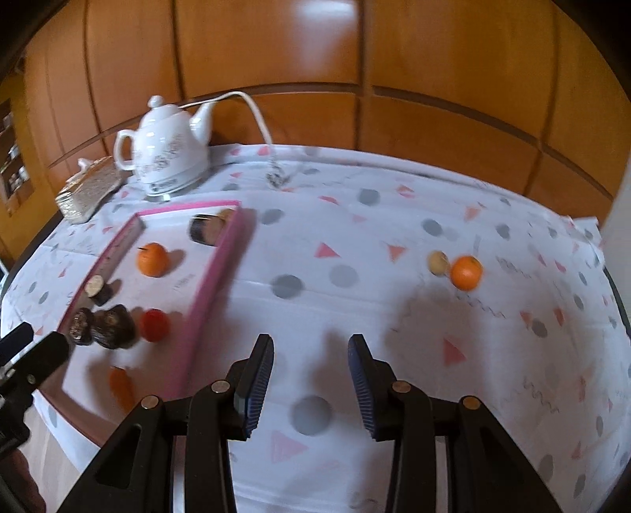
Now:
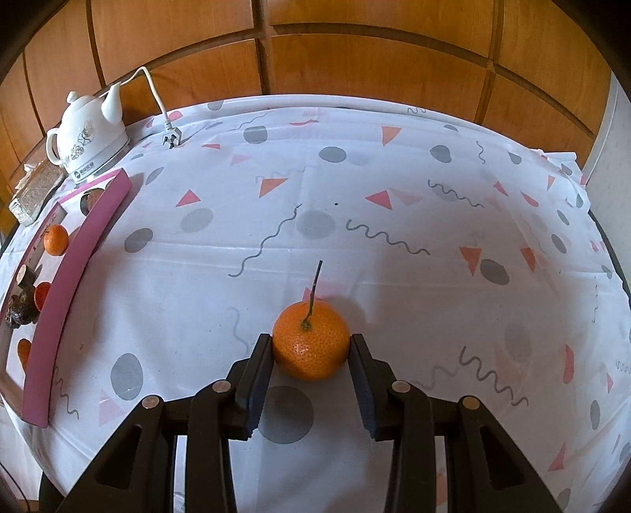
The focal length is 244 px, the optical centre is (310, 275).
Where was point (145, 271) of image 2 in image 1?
[308, 320]
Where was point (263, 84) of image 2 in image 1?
[355, 139]
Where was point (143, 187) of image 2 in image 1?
[262, 226]
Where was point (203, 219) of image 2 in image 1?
[350, 276]
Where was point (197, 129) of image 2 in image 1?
[291, 170]
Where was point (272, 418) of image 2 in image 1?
hidden
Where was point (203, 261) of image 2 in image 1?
[366, 316]
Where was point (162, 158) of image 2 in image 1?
[273, 199]
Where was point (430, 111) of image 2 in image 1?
[490, 184]
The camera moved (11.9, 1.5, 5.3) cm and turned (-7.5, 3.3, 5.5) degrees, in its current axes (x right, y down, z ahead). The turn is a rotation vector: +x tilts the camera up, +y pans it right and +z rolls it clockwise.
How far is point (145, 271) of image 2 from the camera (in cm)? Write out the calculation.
In image 1: (308, 320)
Lens distortion: too large to triangulate
Depth by eye ≈ 16.1 cm
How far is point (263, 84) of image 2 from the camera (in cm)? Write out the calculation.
In image 1: (355, 139)
Lens distortion: too large to triangulate
Depth by eye ≈ 32.0 cm
